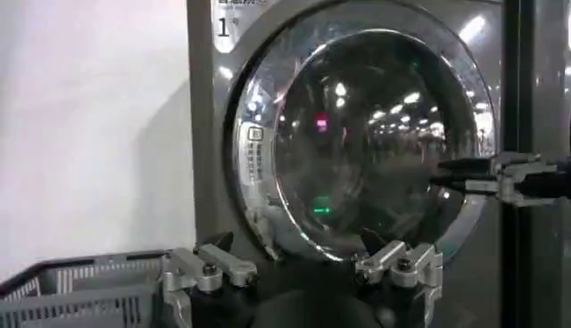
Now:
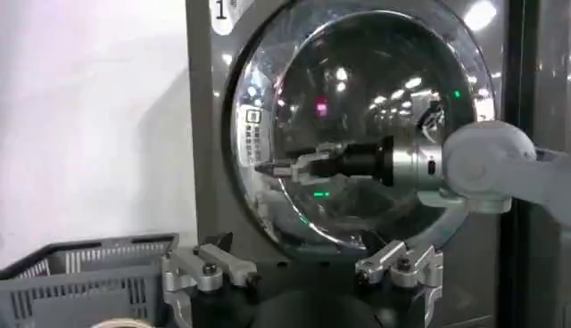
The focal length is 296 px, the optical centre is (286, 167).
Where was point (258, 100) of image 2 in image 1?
[259, 117]
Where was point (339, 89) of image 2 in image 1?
[338, 105]
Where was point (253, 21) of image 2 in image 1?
[255, 39]
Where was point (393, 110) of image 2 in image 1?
[393, 124]
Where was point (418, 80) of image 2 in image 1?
[417, 95]
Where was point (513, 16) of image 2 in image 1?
[508, 35]
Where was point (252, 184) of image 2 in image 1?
[252, 200]
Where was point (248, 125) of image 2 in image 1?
[250, 142]
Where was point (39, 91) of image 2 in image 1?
[36, 105]
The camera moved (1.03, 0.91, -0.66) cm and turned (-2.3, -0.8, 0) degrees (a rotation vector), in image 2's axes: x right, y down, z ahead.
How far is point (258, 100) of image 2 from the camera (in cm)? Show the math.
Same point in image 1: (259, 117)
Lens distortion: small
Without the rotation = (259, 117) rotated by (2.3, 0.8, 0) degrees = (263, 105)
Shift in x = 263 - 258 = 5 px, too small to triangulate
Estimated depth ≈ 47.8 cm
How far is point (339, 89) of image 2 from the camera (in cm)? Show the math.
Same point in image 1: (338, 105)
Lens distortion: small
Without the rotation = (338, 105) rotated by (2.3, 0.8, 0) degrees = (343, 92)
Shift in x = 343 - 339 = 4 px, too small to triangulate
Estimated depth ≈ 59.8 cm
